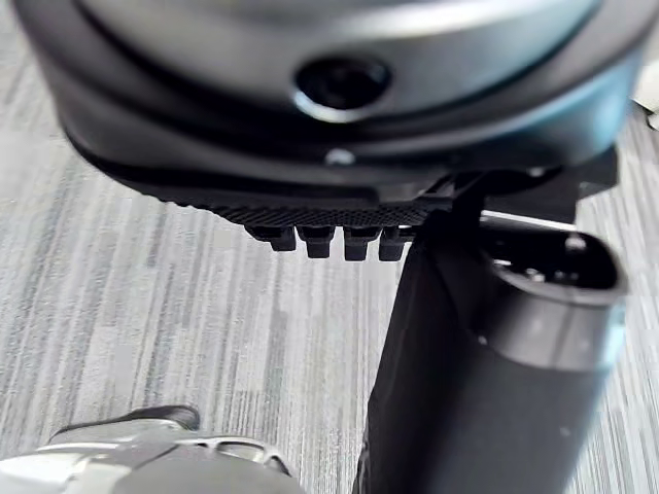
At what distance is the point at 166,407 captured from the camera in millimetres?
501

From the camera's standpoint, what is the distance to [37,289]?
1.567 ft

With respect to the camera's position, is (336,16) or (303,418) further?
(303,418)

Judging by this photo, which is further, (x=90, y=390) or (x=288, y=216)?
(x=90, y=390)

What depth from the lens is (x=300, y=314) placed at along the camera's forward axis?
60.7 centimetres

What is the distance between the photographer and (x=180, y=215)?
0.560 metres

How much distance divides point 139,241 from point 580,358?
62.9 centimetres

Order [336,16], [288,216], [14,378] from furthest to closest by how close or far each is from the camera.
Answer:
1. [14,378]
2. [288,216]
3. [336,16]

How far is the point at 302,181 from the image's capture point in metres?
0.050

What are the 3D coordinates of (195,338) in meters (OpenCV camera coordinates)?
(-0.258, 0.128, 0.539)

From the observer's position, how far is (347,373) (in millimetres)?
628

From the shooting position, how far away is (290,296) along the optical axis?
0.604 meters

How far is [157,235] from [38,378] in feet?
0.903

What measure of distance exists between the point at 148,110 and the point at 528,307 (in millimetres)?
58

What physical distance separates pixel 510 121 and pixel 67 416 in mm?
668

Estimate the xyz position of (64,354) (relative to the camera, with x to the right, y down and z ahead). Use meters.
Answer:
(-0.434, 0.139, 0.477)

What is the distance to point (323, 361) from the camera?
24.06 inches

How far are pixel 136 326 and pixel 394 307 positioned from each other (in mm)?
581

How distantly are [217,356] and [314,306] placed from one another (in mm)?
197

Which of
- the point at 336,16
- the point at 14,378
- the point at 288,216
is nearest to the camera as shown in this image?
the point at 336,16

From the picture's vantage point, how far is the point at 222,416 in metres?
0.535

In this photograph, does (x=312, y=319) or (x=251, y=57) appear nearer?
(x=251, y=57)

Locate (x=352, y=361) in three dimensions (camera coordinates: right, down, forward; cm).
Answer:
(2.2, 20.0, 63.6)
